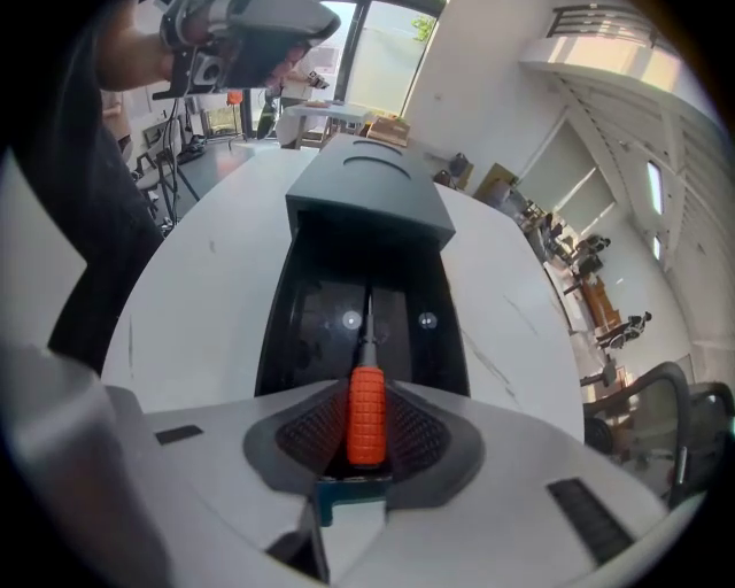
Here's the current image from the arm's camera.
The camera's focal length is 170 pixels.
What is the direct line distance between the point @ (x=365, y=190) and the surface at (x=470, y=177)?
356 centimeters.

What's the extra depth of the surface at (x=470, y=177) beyond the point @ (x=365, y=190)?
233 centimeters.

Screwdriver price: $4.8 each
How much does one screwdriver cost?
One screwdriver costs $4.8.

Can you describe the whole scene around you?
Your gripper is holding an orange-handled tool at a white table, with an open black and grey box in front of it. A person in dark trousers stands to the left, with a device around their hand. Behind the table is a bright, high-ceilinged room with large windows, more tables and chairs, and another person in the distance.

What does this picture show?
A gripper holds a screwdriver with an orange handle over an open dark box on a white table, in a bright room with other furniture in the background.

